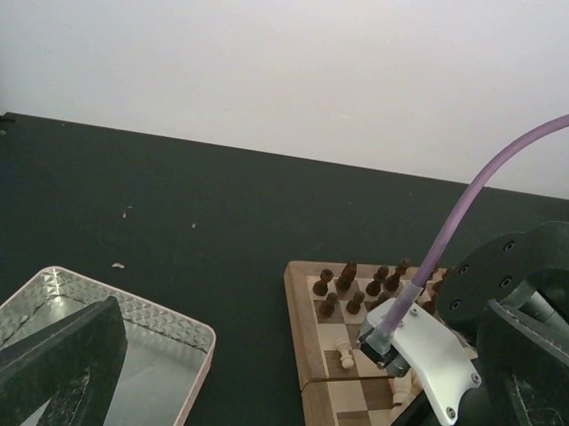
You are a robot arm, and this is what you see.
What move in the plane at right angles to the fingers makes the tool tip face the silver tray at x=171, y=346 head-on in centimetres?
Go 12.7 cm to the left and 22.1 cm down.

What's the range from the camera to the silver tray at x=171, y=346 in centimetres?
Roughly 36.8 cm from the viewpoint.

